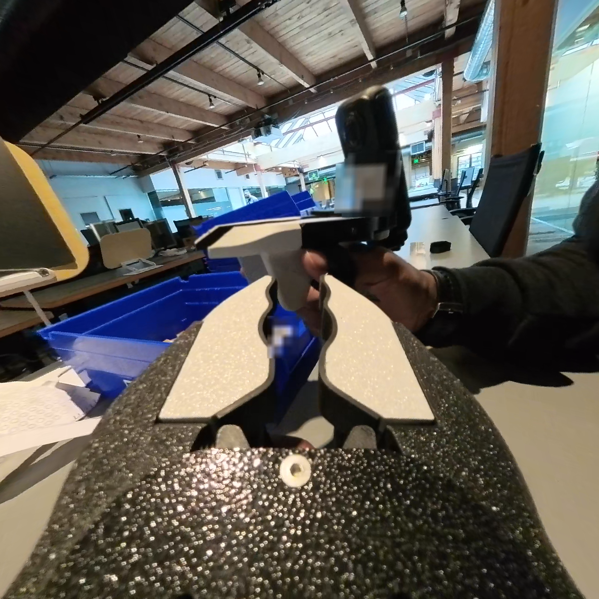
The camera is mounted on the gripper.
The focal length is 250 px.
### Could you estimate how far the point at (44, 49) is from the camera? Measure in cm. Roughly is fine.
233 cm

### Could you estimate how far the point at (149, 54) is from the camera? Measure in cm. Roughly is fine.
355 cm

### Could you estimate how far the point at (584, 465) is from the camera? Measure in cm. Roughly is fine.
16 cm

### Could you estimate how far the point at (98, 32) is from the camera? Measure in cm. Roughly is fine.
203 cm

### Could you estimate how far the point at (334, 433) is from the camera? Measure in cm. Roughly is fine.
21 cm

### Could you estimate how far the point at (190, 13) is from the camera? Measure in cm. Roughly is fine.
315 cm

